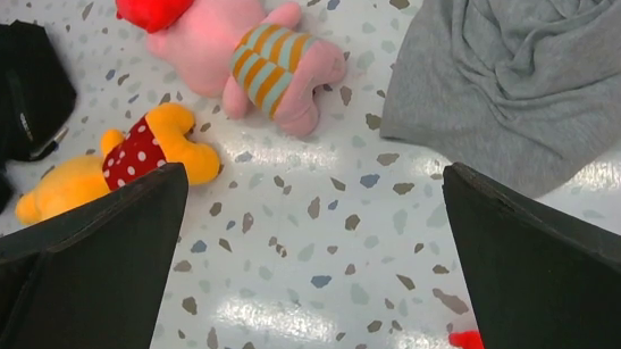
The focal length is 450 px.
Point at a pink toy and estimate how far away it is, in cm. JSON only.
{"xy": [235, 51], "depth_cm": 41.7}
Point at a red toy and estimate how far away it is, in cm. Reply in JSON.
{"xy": [468, 341], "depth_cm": 32.6}
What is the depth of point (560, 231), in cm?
8.8
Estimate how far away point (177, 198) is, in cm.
14.1
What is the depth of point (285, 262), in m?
0.427
